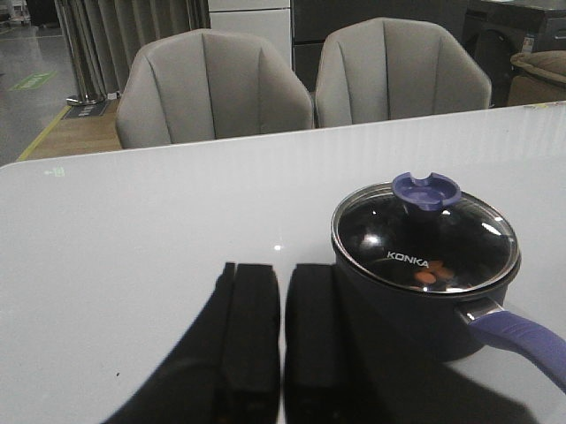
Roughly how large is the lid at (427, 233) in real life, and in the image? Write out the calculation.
Actual size ≈ 17.0 cm
Edge pixels: (332, 233), (514, 233)
Apparent size = 514 - 332 = 182 px
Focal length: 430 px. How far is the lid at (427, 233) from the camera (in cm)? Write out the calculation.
Distance = focal length · actual size / apparent size = 430 · 17.0 / 182 = 40.2 cm
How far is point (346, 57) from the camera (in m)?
1.181
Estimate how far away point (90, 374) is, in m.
0.403
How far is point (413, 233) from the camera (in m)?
0.397
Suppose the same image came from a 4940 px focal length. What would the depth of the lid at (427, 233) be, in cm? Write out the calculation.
Distance = focal length · actual size / apparent size = 4940 · 17.0 / 182 = 461.4 cm
